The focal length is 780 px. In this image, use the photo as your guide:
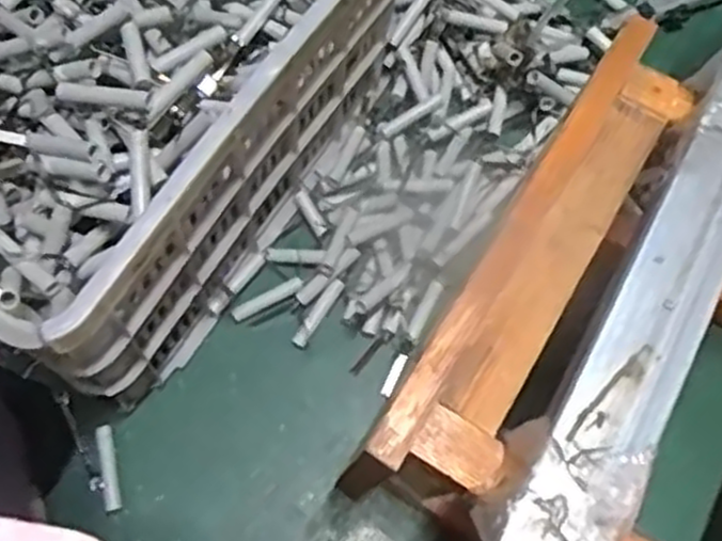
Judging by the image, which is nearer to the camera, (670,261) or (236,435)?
(670,261)

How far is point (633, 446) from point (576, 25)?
639mm

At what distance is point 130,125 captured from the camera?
622mm

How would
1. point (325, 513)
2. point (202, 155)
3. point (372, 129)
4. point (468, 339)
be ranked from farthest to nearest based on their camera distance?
point (372, 129) > point (325, 513) > point (202, 155) > point (468, 339)

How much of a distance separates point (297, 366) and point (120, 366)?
195 mm

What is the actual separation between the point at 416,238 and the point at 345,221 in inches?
2.92

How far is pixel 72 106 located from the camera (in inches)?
24.38

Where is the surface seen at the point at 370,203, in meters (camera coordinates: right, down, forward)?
(0.008, -0.071, 0.824)

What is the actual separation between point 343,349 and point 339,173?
0.648 ft

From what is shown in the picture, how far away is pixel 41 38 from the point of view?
1.997 ft

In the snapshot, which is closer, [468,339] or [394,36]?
[468,339]

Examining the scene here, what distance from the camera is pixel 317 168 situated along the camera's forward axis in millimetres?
866

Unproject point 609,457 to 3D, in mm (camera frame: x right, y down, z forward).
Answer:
(140, 105, 484)

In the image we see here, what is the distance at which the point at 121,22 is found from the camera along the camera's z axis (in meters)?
0.617

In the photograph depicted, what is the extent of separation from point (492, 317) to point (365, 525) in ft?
0.983

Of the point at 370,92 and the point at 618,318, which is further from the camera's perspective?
the point at 370,92

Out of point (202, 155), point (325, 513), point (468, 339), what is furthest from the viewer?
point (325, 513)

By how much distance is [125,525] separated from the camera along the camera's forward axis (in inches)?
28.87

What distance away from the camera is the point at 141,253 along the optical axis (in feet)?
1.813

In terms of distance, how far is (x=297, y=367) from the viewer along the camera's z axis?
0.807 meters

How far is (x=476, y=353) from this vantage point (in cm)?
53.6

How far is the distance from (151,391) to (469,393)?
37.6 centimetres

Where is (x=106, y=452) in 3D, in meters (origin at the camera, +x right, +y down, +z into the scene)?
(-0.244, 0.173, 0.748)
